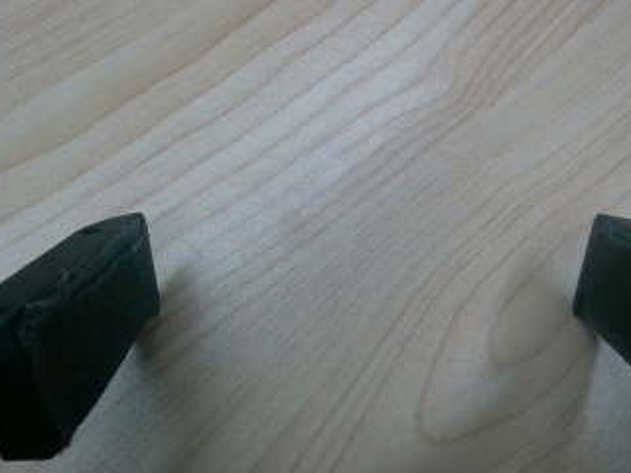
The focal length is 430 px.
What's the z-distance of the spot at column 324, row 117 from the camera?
11.7 centimetres

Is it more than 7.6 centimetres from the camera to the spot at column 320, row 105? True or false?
True

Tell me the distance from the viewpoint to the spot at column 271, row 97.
12.0 centimetres

